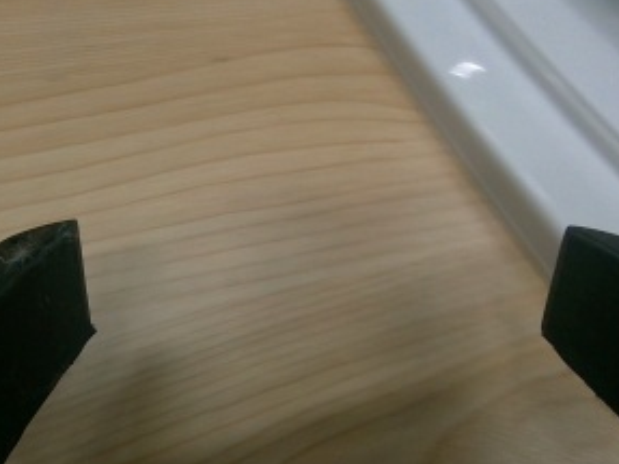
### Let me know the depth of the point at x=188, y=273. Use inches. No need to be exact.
5

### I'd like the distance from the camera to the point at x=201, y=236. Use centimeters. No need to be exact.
13

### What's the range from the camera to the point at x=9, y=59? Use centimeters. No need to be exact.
15

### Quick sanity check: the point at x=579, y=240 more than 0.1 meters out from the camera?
no

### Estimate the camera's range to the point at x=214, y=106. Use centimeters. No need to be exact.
15

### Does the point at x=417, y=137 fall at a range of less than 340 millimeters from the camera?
yes

